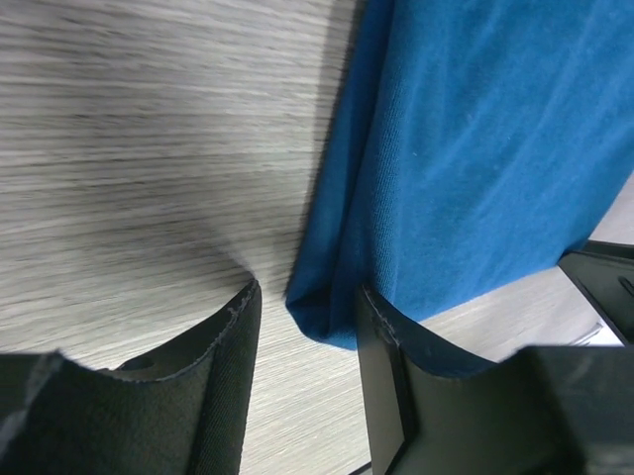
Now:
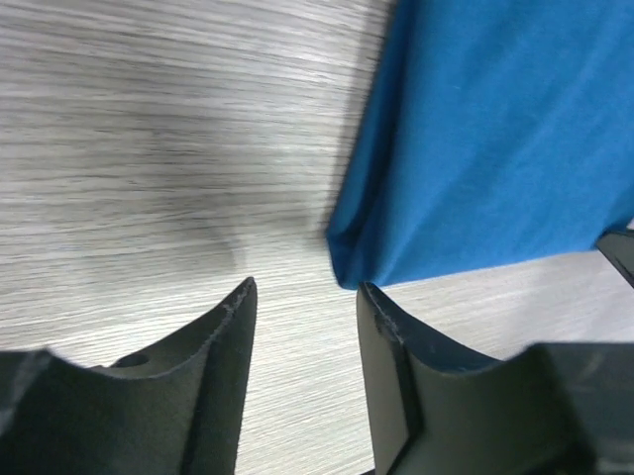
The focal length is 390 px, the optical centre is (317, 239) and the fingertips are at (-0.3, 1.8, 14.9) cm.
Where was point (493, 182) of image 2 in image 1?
[456, 233]
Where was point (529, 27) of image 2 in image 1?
[490, 91]
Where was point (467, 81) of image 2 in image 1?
[429, 151]
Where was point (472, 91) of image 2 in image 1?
[434, 157]
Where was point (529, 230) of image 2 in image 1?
[490, 266]
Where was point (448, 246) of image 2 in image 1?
[412, 296]
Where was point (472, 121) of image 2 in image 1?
[433, 181]
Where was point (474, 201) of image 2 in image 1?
[436, 252]
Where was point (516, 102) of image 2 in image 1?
[477, 158]
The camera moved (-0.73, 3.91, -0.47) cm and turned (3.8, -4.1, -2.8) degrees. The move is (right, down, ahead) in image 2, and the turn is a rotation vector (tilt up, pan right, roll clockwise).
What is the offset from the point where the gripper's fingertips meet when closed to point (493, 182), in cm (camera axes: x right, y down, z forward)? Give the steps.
Same point in image 1: (456, 233)
Lens distortion: small
With the camera's turn undone = (456, 233) rotated by (-3.8, 4.1, 2.8) degrees = (488, 267)
Parallax in y = 267 − 182 = 85 px
Pixels from centre = 267 − 239 = 28 px
Depth = (focal length × move down − pixels from centre × move ahead) / parallax = (390 × 3.91 − 28 × (-0.47)) / 85 = (1524.9 − (-13.16)) / 85 = 1538.06 / 85 = 18.1 cm
Right of the camera = (x − centre x) × depth / focal length = (493 − 317) × 18.1 / 390 = 8.2 cm
Down from the camera = (y − centre y) × depth / focal length = (182 − 239) × 18.1 / 390 = -2.6 cm
From the fingertips = (right, down, depth) − fingertips = (8.2, -2.6, 18.1) − (-0.3, 1.8, 14.9) = (8.5, -4.4, 3.2) cm
Would closing now pinch that exact spot? no
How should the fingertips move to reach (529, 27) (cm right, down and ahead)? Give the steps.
Same point in image 1: (490, 91)
Lens distortion: small
With the camera's turn undone = (490, 91) rotated by (-3.8, 4.1, 2.8) degrees = (527, 125)
Parallax in y = 125 − 27 = 98 px
Pixels from centre = 125 − 239 = -114 px
Depth = (focal length × move down − pixels from centre × move ahead) / parallax = (390 × 3.91 − (-114) × (-0.47)) / 98 = (1524.9 − 53.58) / 98 = 1471.32 / 98 = 15.0 cm
Right of the camera ≈ 8.3 cm
Down from the camera ≈ -8.3 cm
From the fingertips = (right, down, depth) − fingertips = (8.3, -8.3, 15.0) − (-0.3, 1.8, 14.9) = (8.6, -10.1, 0.1) cm
Would closing now pinch that exact spot? no
